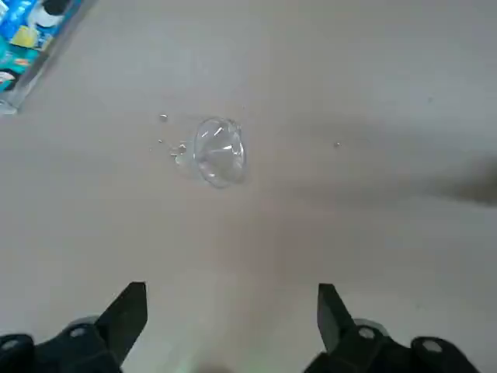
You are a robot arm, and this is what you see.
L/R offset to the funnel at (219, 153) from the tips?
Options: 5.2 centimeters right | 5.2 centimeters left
5.2 centimeters left
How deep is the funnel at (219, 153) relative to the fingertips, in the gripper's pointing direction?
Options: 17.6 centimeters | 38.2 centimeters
38.2 centimeters
